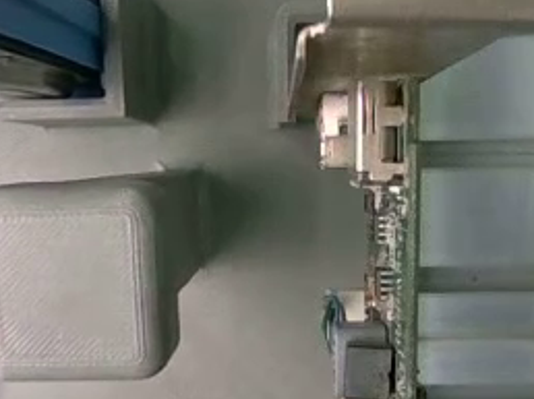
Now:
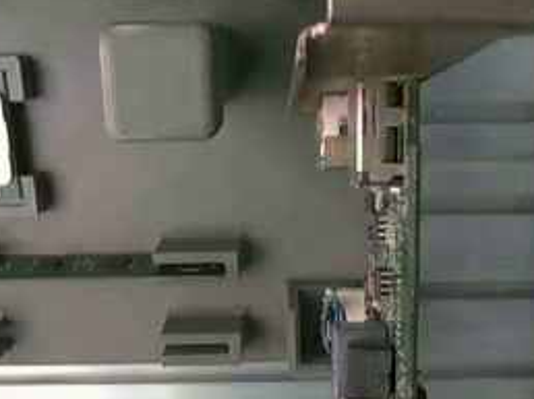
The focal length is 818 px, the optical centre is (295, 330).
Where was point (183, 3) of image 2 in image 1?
[150, 139]
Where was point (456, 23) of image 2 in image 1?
on the gripper
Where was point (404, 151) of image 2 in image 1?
on the gripper
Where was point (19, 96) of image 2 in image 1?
out of view
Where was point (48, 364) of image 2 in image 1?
out of view
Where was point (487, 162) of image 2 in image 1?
out of view
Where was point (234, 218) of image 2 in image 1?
out of view
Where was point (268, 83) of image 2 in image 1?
[261, 242]
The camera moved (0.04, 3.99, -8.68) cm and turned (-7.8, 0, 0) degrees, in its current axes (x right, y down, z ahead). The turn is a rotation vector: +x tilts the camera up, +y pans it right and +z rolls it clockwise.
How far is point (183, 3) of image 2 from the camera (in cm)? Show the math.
Match in image 1: (150, 139)
Lens distortion: small
Corrected for the turn = (150, 139) rotated by (7.8, 0, 0) degrees = (144, 17)
Shift in x = 144 - 183 = -39 px
Pixels from centre = 144 - 295 = -151 px
Depth = (focal length * move right - pixels from centre * move ahead) / shift = (818 * 0.04 - (-151) * (-8.68)) / (-39) = (32.72 - 1310.68) / (-39) = -1277.96 / (-39) = 32.8 cm
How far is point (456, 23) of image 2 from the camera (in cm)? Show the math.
Match in image 1: it moves with the camera, so can't triangulate
Depth ≈ 8.6 cm
